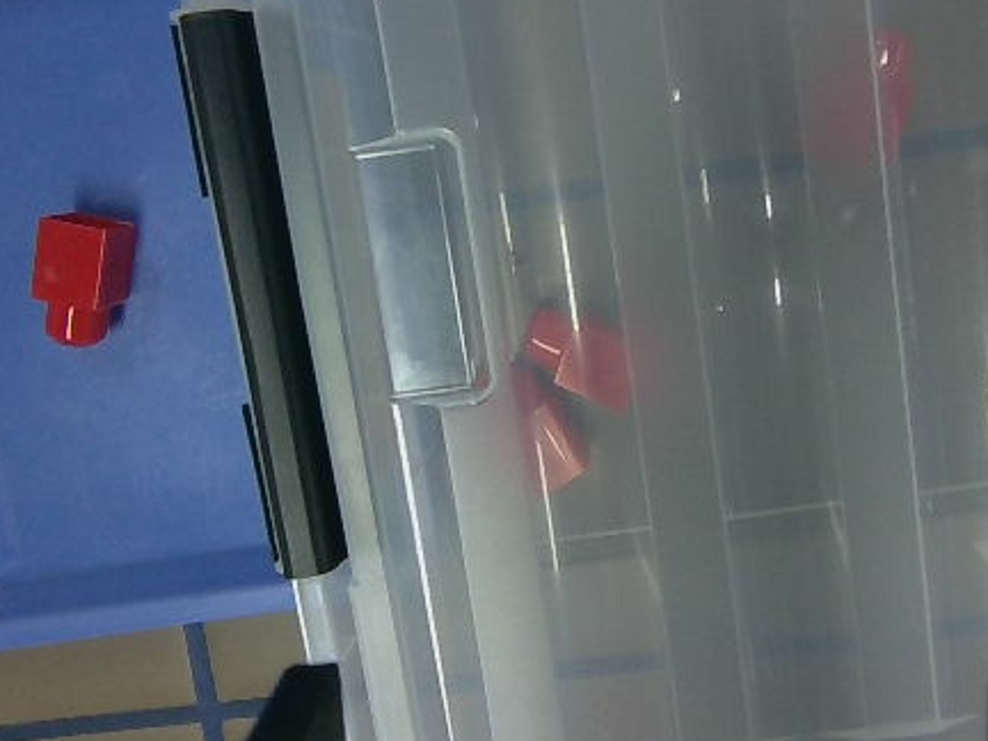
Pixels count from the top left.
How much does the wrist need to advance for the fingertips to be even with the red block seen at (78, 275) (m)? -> Approx. 0.311 m.
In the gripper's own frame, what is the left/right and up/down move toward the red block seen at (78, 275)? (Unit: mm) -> Shift 235 mm to the left and 34 mm up.
